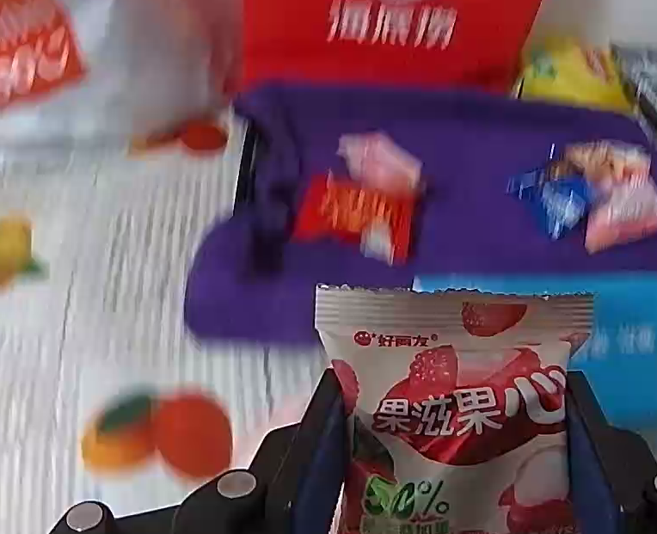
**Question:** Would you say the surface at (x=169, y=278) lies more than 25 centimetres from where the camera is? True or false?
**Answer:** true

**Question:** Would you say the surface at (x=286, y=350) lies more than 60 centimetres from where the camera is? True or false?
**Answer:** false

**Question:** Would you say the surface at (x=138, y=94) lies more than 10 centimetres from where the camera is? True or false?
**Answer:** true

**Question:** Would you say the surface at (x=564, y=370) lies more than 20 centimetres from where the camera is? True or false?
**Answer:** false

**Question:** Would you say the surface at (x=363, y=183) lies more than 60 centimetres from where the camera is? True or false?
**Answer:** false

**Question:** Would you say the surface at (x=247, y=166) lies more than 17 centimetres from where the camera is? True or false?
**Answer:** true

